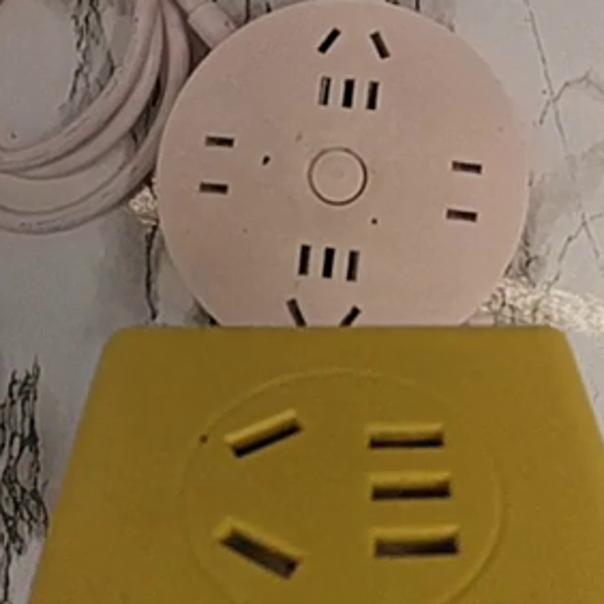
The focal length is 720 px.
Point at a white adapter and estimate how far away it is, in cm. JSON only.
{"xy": [345, 172], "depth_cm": 18.6}
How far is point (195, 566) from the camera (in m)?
0.060
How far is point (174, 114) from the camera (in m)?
0.191
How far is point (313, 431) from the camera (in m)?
0.073
